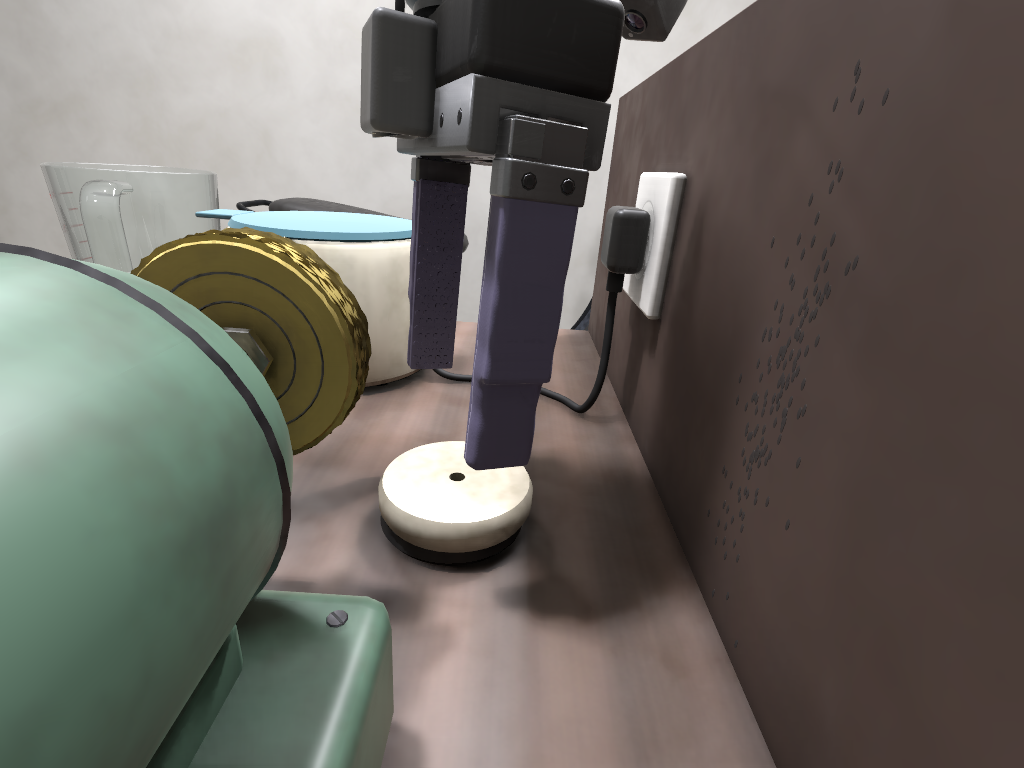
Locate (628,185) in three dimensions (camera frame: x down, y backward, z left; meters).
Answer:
(-0.169, -0.435, -0.099)

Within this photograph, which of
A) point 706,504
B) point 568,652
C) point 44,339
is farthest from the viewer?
point 706,504

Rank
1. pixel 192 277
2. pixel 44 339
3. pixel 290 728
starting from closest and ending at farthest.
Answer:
1. pixel 44 339
2. pixel 290 728
3. pixel 192 277

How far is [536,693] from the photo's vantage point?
0.178 metres

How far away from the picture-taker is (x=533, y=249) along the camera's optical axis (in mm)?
160

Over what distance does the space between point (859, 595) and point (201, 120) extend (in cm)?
282.3

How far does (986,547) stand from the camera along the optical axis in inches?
3.83

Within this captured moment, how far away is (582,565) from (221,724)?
0.161 meters

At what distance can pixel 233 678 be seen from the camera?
0.116 m

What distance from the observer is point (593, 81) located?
6.11 inches

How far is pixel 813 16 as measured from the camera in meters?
0.170

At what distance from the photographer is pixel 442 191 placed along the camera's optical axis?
0.252 m

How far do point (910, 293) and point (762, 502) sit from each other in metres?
0.087

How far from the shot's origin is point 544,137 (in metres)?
0.149

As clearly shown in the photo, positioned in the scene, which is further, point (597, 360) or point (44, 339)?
point (597, 360)

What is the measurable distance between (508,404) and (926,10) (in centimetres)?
15.1

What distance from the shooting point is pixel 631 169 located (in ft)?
1.403

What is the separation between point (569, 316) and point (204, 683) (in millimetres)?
2631

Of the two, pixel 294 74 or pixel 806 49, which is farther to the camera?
pixel 294 74

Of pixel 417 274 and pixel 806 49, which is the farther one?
pixel 417 274

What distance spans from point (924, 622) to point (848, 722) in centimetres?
4.1

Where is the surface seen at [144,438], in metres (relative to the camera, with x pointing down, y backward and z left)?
(0.008, -0.071, 0.051)

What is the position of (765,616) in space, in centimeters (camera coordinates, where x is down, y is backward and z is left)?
(7.8, -17.3, -8.6)
